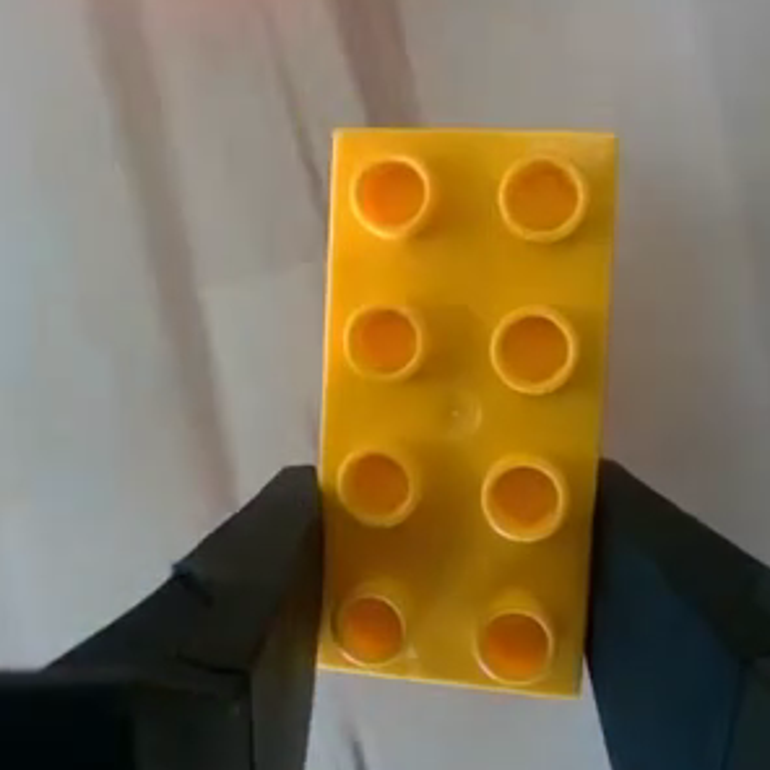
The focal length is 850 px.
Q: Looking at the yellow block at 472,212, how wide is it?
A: 30 mm
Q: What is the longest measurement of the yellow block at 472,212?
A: 60 mm
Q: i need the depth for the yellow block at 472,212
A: 90 mm
